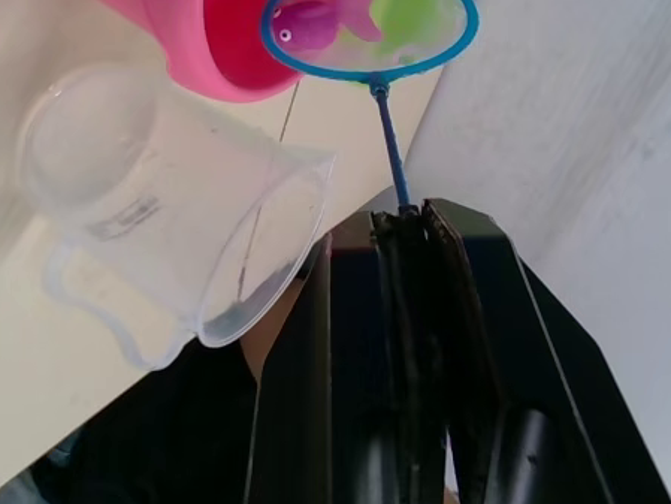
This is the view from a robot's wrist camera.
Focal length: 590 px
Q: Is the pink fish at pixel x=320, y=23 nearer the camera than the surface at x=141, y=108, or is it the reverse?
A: pink fish at pixel x=320, y=23
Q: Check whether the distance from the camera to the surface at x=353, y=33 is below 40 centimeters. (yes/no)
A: Yes.
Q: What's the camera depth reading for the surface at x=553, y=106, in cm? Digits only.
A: 75.6
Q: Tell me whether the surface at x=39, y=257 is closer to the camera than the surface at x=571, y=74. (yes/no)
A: Yes.
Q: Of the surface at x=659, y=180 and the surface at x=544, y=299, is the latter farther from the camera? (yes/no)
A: No.
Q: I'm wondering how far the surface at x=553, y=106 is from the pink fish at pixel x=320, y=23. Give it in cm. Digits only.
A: 63.9
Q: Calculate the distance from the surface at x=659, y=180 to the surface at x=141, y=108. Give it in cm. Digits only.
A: 67.7
